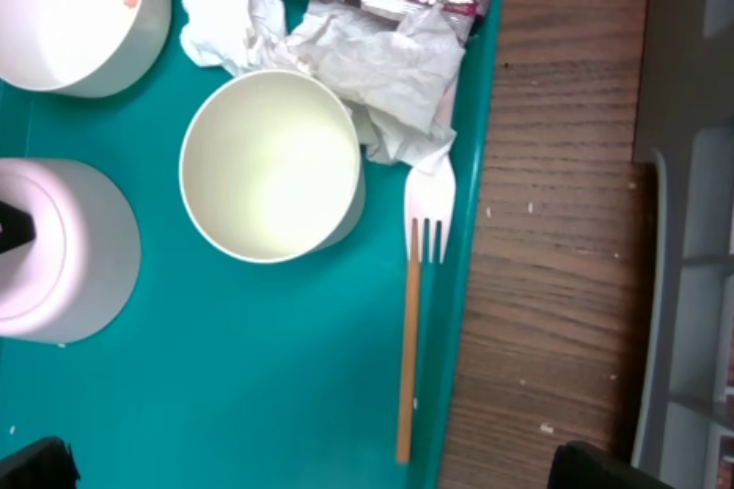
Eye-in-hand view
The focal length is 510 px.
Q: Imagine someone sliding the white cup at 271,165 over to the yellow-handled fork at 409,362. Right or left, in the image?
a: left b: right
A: b
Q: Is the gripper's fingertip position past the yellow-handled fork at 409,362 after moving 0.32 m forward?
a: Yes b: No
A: a
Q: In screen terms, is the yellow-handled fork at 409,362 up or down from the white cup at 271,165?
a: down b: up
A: a
